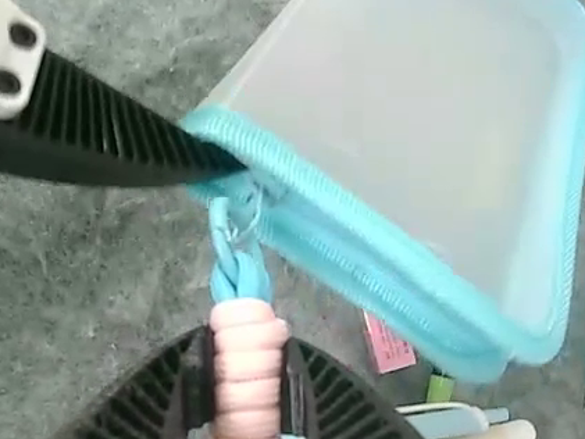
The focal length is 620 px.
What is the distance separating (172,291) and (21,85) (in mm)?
145

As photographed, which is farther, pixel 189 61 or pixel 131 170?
pixel 189 61

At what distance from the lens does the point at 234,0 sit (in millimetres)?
289

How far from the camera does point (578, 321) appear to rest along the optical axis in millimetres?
286

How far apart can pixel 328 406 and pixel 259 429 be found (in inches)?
0.80

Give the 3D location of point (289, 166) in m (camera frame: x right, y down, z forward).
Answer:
(-0.001, -0.014, 0.166)

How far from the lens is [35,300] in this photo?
9.68 inches

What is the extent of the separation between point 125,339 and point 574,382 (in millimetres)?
197

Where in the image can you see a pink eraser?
(389,343)

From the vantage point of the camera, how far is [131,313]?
251 mm

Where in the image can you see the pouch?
(430, 100)

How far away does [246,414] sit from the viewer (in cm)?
12.3

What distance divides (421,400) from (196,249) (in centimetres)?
11.6

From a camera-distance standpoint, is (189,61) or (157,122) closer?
(157,122)

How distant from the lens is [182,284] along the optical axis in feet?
0.843

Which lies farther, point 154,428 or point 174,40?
point 174,40

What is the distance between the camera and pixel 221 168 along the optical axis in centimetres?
16.5

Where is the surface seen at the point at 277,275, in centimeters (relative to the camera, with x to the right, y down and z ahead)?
(-0.7, 2.4, 26.5)

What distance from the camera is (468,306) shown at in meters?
0.176
